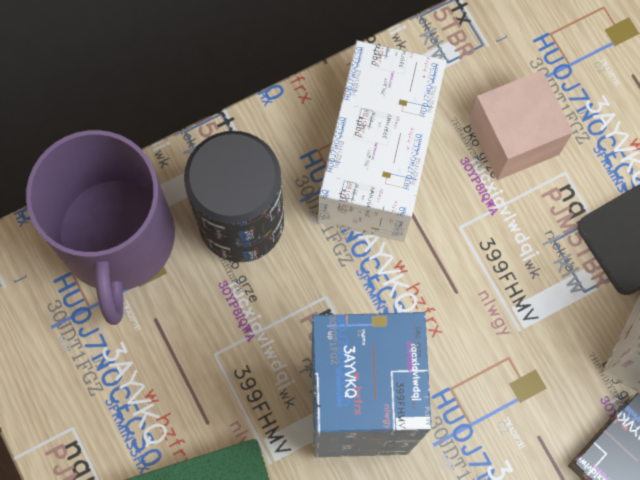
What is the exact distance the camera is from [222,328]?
941 millimetres

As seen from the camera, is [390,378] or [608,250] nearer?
[390,378]

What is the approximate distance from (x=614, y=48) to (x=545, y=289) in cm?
20.8

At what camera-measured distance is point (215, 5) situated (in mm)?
1410

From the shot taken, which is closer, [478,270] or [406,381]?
[406,381]

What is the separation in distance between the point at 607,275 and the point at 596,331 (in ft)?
0.144

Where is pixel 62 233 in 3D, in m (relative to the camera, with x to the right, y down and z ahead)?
(-0.197, -0.005, 0.954)

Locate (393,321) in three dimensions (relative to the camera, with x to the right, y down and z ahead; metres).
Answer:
(0.044, 0.049, 0.753)

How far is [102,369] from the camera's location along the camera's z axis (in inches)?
36.69

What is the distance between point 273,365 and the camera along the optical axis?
36.77 inches

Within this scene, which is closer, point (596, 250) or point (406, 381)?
point (406, 381)

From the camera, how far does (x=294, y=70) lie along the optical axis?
171.6cm

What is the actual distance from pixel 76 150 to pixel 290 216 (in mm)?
176

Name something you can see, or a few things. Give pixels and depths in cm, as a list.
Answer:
- box [380,141]: 89.9 cm
- can [236,195]: 84.0 cm

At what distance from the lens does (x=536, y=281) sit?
95.2 centimetres

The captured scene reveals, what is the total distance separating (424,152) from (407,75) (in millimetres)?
60

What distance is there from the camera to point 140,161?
883mm

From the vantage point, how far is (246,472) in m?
0.878
